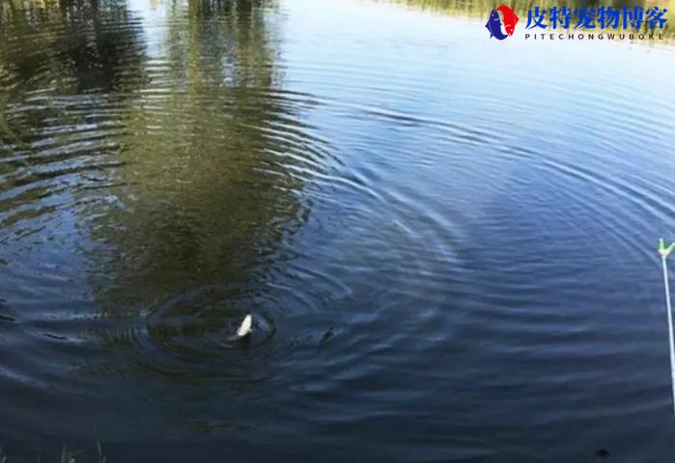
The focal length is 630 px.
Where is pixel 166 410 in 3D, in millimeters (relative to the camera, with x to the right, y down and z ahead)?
(-2091, 2186, 7672)

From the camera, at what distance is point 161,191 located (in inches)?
526

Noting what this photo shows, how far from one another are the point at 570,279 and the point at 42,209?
10.1m

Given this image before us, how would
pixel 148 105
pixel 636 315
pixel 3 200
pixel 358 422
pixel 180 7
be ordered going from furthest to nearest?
pixel 180 7 > pixel 148 105 > pixel 3 200 > pixel 636 315 > pixel 358 422

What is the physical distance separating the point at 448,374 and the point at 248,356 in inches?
108

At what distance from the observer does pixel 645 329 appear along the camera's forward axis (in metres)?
9.85

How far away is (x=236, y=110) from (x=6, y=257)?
984 centimetres

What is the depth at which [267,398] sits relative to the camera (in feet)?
26.0

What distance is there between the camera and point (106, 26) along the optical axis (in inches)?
1265

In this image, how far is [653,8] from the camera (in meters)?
40.8

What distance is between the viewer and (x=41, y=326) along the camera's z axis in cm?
898

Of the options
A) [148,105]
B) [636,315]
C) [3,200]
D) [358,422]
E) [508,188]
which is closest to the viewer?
[358,422]

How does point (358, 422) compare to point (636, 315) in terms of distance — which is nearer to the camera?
point (358, 422)

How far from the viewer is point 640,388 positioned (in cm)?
851

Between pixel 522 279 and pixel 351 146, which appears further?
pixel 351 146

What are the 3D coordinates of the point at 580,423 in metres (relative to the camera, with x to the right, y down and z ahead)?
(3.04, 2.40, 7.82)

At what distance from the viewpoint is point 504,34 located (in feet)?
110

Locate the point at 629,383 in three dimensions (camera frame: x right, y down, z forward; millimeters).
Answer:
(3993, 2076, 8586)

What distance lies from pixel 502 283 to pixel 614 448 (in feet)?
12.5

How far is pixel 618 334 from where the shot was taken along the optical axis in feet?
31.6

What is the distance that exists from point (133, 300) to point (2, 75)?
16.4 m

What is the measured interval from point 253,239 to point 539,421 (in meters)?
6.07

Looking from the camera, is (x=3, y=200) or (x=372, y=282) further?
(x=3, y=200)
